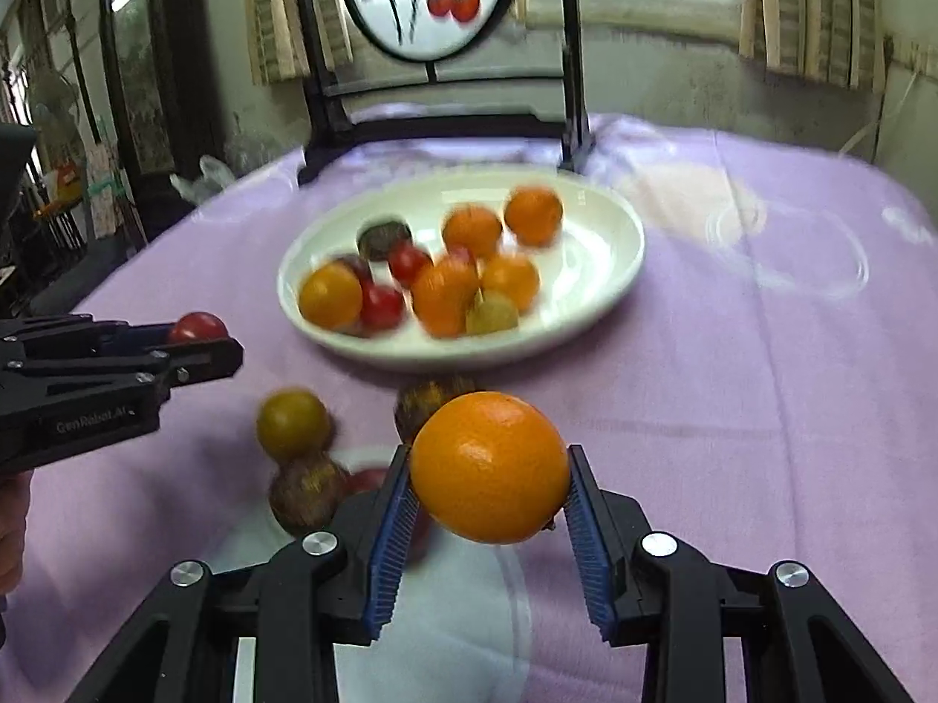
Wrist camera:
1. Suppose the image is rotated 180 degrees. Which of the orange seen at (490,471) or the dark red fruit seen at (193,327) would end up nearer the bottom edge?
The dark red fruit
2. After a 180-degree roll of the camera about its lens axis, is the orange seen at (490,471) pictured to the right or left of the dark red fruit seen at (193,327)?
Left
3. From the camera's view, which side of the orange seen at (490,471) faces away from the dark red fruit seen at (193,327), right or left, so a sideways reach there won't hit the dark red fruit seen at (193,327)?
Right
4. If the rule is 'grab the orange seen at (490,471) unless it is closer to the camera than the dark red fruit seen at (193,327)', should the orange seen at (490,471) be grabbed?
No
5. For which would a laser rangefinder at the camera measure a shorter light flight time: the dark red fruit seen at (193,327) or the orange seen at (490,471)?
The orange
